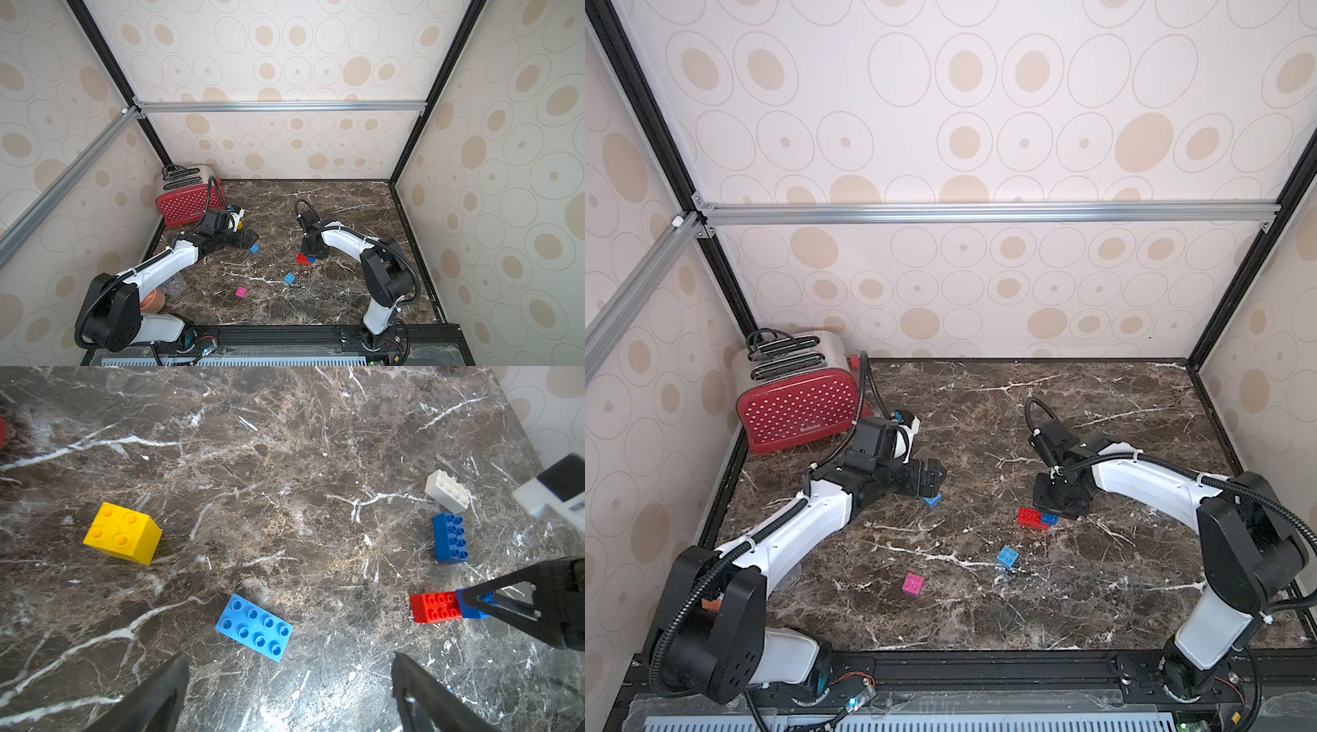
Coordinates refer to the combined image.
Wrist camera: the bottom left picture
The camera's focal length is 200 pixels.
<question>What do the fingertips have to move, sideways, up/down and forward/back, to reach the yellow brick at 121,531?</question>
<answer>The fingertips need to go 124 millimetres to the left, 31 millimetres up and 77 millimetres forward.</answer>
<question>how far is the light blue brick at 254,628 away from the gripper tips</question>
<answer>I estimate 92 millimetres.</answer>
